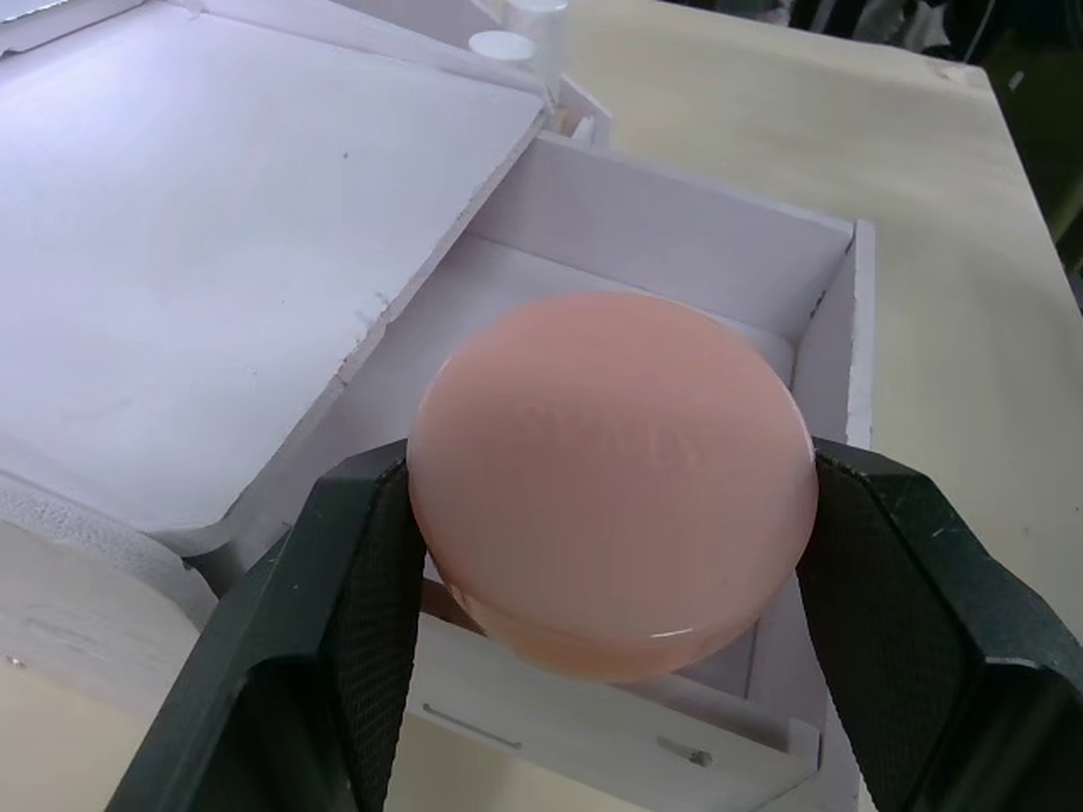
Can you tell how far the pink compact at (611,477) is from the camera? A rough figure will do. 3 inches
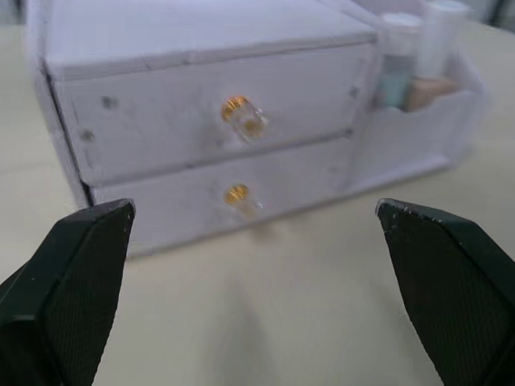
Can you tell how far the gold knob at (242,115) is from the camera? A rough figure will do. 7 inches
